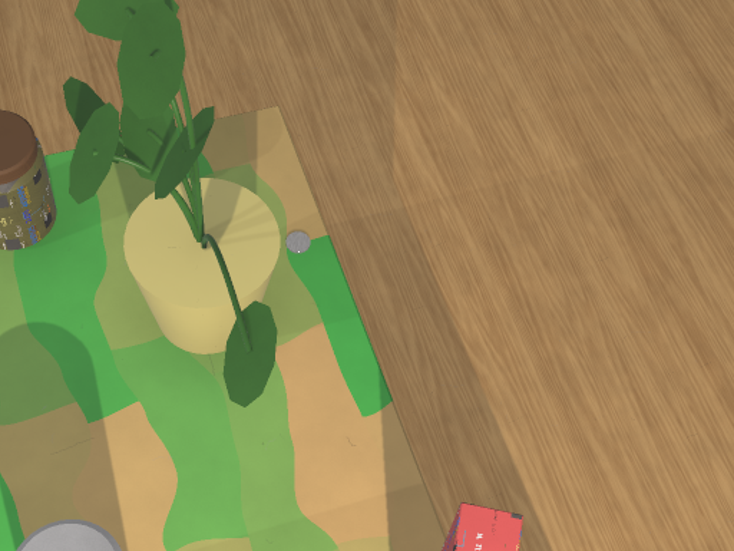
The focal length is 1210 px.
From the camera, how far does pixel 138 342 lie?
89.7cm

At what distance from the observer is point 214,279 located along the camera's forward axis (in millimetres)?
819

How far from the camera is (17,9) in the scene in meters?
1.924

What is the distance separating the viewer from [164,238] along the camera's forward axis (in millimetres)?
832

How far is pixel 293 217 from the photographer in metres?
0.967

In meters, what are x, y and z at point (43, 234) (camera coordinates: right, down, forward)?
(-0.249, -0.031, 0.927)

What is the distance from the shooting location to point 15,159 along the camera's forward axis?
2.795 ft

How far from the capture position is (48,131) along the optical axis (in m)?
1.804

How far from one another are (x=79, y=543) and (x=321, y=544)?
19.4 centimetres

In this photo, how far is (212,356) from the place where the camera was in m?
0.896

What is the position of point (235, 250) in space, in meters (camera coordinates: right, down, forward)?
(-0.090, -0.017, 0.832)

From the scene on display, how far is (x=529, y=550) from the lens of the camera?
152.7cm

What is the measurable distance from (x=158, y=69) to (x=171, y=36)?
2.1 cm

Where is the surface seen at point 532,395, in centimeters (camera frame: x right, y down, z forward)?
(22.5, 16.2, 164.1)

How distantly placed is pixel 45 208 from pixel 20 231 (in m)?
0.025

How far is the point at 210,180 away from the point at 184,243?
2.21 inches
